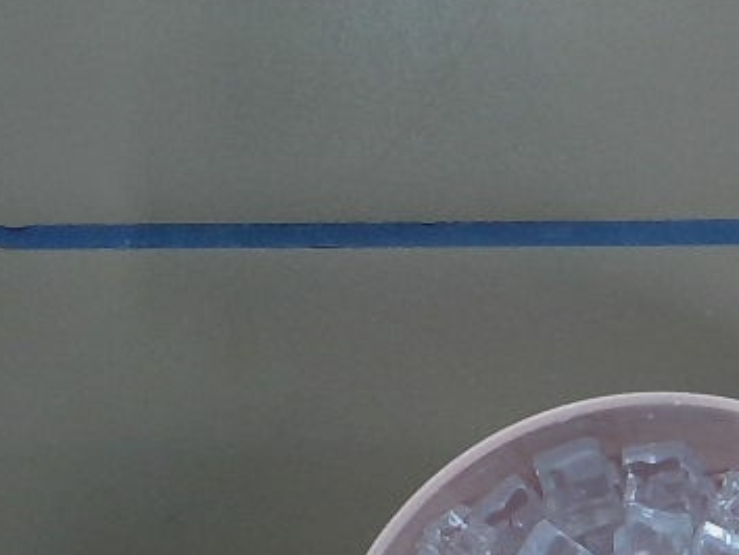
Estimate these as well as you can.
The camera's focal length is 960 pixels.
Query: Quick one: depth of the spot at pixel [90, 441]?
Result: 37.3 cm.
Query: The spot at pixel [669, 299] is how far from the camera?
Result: 37.2 cm.
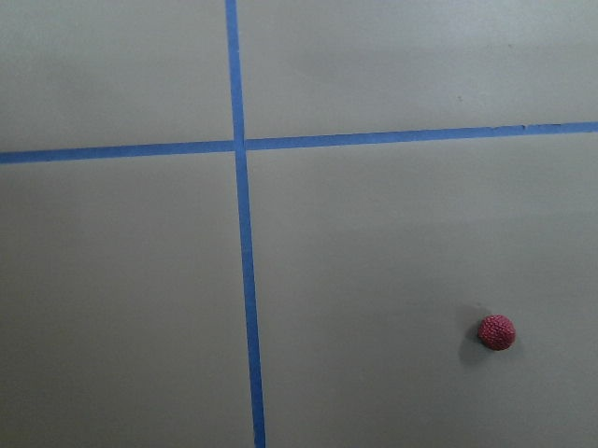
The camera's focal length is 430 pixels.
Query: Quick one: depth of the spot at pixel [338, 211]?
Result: 38.6 cm.
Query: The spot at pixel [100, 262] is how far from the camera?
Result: 36.8 cm.
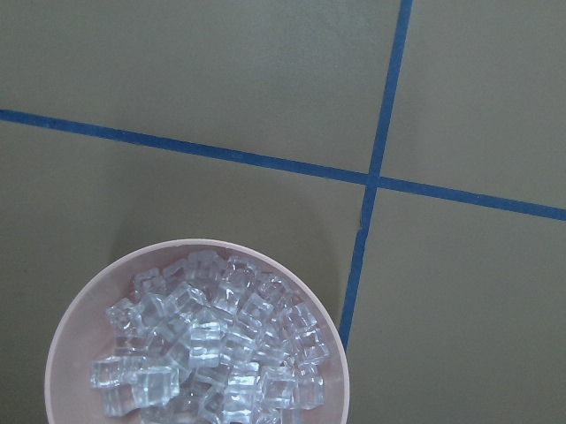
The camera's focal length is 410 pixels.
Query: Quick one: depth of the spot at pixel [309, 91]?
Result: 35.9 cm.
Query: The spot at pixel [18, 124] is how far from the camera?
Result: 36.1 cm.
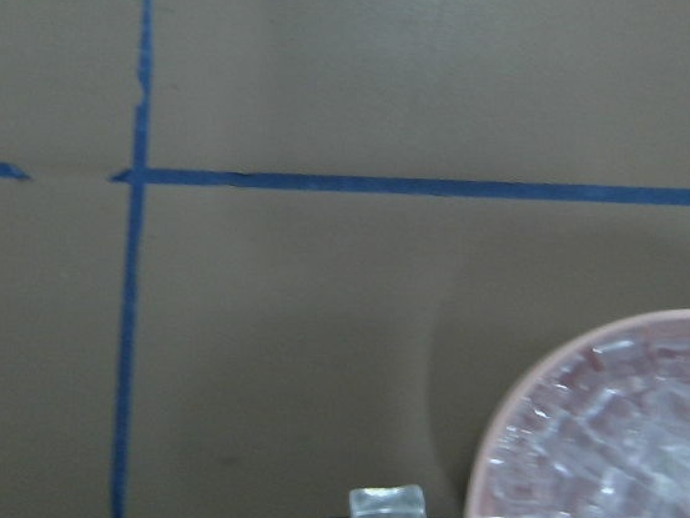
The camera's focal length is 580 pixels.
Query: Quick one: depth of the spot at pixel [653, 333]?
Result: 28.7 cm.
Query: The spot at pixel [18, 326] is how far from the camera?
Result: 36.9 cm.
